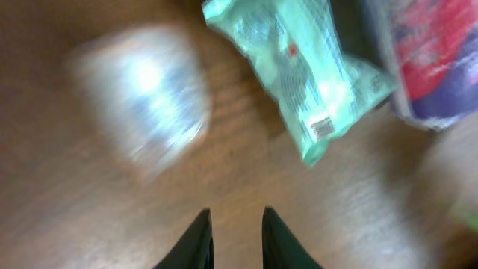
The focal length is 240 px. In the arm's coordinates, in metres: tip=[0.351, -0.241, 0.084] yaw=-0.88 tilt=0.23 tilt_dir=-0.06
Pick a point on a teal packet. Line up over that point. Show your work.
Teal packet: pixel (326, 87)
Where the gripper would land: (219, 144)
Gap right in the image ~ 0.057 m
Gap up in the image ~ 0.047 m
Image right, in the arm's axes = (cos(yaw), sin(yaw)) = (cos(-0.88), sin(-0.88)) = (0.637, -0.771)
Image up, in the arm's axes = (-sin(yaw), cos(yaw)) = (0.771, 0.637)
Move = gap right * image right + gap up * image up = 0.057 * (0.637, -0.771) + 0.047 * (0.771, 0.637) = (0.073, -0.014) m
New position = tip + move = (0.351, -0.241) + (0.073, -0.014) = (0.424, -0.255) m
Distance to move = sqrt(0.073**2 + (-0.014)**2) = 0.074 m
Lined up to begin with (within 0.02 m)? 0.074 >= 0.02, so no
